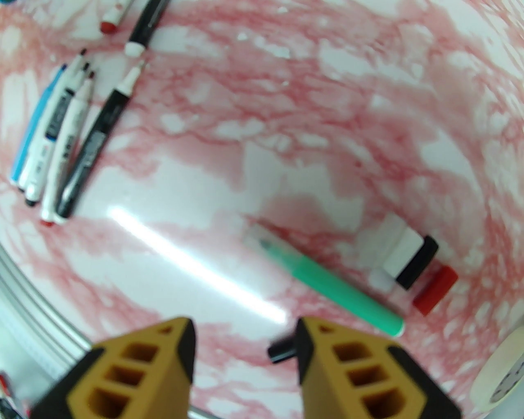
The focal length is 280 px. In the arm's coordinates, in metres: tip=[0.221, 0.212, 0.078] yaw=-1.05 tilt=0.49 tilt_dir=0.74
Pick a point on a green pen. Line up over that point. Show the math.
Green pen: pixel (328, 282)
Going straight down, the gripper lands at: (264, 274)
Error right in the picture ≈ 0.040 m
Error up in the picture ≈ -0.003 m
Picture right, in the arm's axes = (cos(yaw), sin(yaw)) = (cos(-1.05), sin(-1.05)) = (0.498, -0.867)
Picture up, in the arm's axes = (-sin(yaw), cos(yaw)) = (0.867, 0.498)
Move = error right × picture right + error up × picture up = 0.040 × (0.498, -0.867) + (-0.003) × (0.867, 0.498) = (0.017, -0.036) m
Goal = tip + move = (0.221, 0.212) + (0.017, -0.036) = (0.238, 0.176) m
Length of the move = √(0.017² + (-0.036)²) = 0.040 m
Lined up already (within 0.02 m)? 0.040 ≥ 0.02, so no
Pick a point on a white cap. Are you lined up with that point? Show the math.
White cap: pixel (405, 245)
Going straight down, the gripper lands at: (264, 274)
Error right in the picture ≈ 0.091 m
Error up in the picture ≈ 0.017 m
Picture right, in the arm's axes = (cos(yaw), sin(yaw)) = (cos(-1.05), sin(-1.05)) = (0.498, -0.867)
Picture up, in the arm's axes = (-sin(yaw), cos(yaw)) = (0.867, 0.498)
Move = error right × picture right + error up × picture up = 0.091 × (0.498, -0.867) + 0.017 × (0.867, 0.498) = (0.060, -0.070) m
Goal = tip + move = (0.221, 0.212) + (0.060, -0.070) = (0.281, 0.142) m
Length of the move = √(0.060² + (-0.070)²) = 0.092 m
Lined up (within 0.02 m)? 0.092 ≥ 0.02, so no
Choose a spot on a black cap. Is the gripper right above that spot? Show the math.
Black cap: pixel (418, 261)
Going straight down, the gripper lands at: (264, 274)
Error right in the picture ≈ 0.101 m
Error up in the picture ≈ 0.007 m
Picture right, in the arm's axes = (cos(yaw), sin(yaw)) = (cos(-1.05), sin(-1.05)) = (0.498, -0.867)
Picture up, in the arm's axes = (-sin(yaw), cos(yaw)) = (0.867, 0.498)
Move = error right × picture right + error up × picture up = 0.101 × (0.498, -0.867) + 0.007 × (0.867, 0.498) = (0.056, -0.084) m
Goal = tip + move = (0.221, 0.212) + (0.056, -0.084) = (0.277, 0.128) m
Length of the move = √(0.056² + (-0.084)²) = 0.101 m
Lined up (within 0.02 m)? 0.101 ≥ 0.02, so no
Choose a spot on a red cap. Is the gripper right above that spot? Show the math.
Red cap: pixel (436, 288)
Going straight down, the gripper lands at: (264, 274)
Error right in the picture ≈ 0.122 m
Error up in the picture ≈ -0.016 m
Picture right, in the arm's axes = (cos(yaw), sin(yaw)) = (cos(-1.05), sin(-1.05)) = (0.498, -0.867)
Picture up, in the arm's axes = (-sin(yaw), cos(yaw)) = (0.867, 0.498)
Move = error right × picture right + error up × picture up = 0.122 × (0.498, -0.867) + (-0.016) × (0.867, 0.498) = (0.047, -0.114) m
Goal = tip + move = (0.221, 0.212) + (0.047, -0.114) = (0.268, 0.098) m
Length of the move = √(0.047² + (-0.114)²) = 0.123 m
Lined up (within 0.02 m)? 0.123 ≥ 0.02, so no
